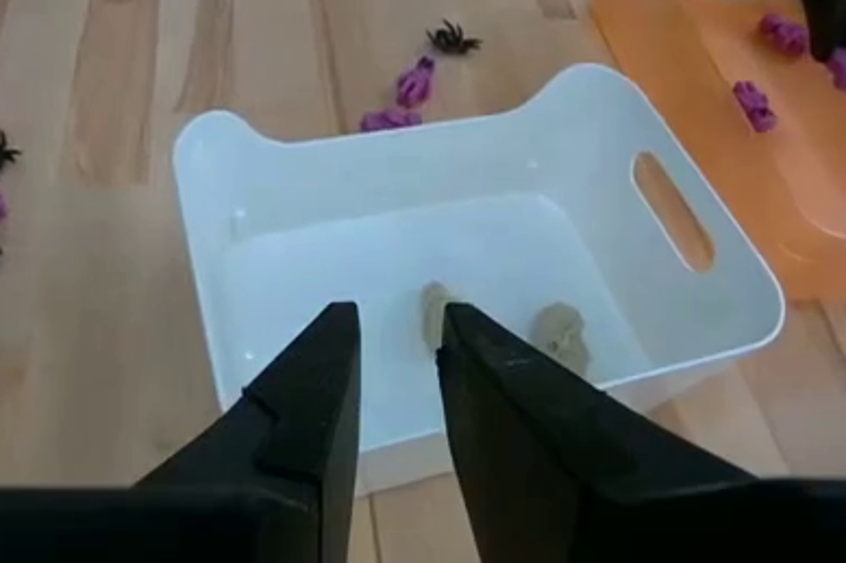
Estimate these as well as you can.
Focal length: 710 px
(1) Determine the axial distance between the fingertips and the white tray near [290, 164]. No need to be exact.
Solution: 7 inches from the fingertips.
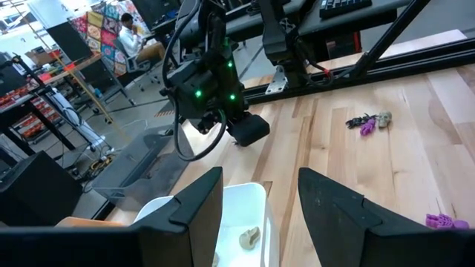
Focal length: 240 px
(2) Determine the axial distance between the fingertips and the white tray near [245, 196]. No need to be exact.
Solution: 7 inches from the fingertips.
